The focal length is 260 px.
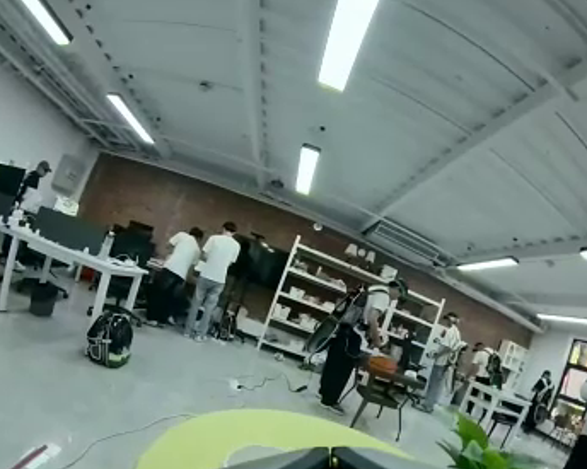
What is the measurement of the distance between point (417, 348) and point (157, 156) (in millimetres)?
5896

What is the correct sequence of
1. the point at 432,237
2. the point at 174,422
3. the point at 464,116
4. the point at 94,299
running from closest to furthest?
the point at 174,422 < the point at 464,116 < the point at 94,299 < the point at 432,237

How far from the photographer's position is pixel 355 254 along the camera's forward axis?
13.811ft

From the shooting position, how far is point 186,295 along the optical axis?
356.7 cm

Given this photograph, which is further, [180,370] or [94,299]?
[94,299]

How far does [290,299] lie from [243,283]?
0.85m

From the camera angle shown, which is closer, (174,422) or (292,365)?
(174,422)

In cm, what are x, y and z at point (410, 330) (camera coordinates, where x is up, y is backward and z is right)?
(-158.1, -395.3, 203.7)

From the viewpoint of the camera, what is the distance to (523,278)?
3.57 metres

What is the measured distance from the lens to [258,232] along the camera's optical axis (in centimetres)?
466.2

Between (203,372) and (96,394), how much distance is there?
109.5 centimetres

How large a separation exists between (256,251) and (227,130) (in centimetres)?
192.2

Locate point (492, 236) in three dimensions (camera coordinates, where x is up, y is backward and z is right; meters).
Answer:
(0.142, -3.145, 2.800)

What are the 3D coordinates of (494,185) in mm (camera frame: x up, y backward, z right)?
(648, -2335, 2044)

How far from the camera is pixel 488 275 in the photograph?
4.13 meters

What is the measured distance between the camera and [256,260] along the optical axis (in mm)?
4392

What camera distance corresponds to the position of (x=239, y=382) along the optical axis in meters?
2.15

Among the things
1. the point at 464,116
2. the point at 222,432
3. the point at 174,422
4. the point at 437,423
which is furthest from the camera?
the point at 437,423

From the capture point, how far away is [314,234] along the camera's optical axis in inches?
186.02

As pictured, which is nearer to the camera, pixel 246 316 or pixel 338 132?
pixel 338 132

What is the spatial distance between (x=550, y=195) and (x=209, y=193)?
16.156ft

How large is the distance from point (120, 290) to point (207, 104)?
251.9cm

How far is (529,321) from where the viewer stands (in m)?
3.74
